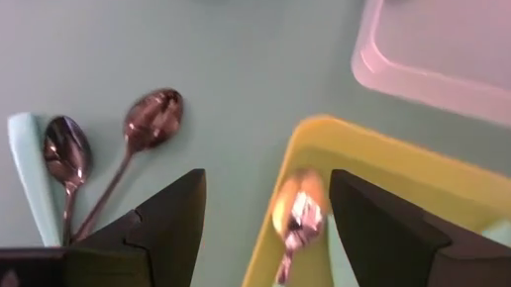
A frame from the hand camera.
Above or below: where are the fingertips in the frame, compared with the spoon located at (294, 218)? above
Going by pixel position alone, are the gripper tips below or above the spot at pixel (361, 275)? above
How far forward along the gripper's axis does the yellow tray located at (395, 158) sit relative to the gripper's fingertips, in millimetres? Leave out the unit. 121
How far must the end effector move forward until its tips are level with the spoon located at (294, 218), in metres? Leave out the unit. 0.09
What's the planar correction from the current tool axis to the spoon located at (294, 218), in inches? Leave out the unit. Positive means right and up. [1, -3]
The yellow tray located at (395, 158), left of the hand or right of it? right
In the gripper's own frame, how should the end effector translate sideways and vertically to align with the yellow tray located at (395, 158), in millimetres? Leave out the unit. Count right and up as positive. [106, -49]
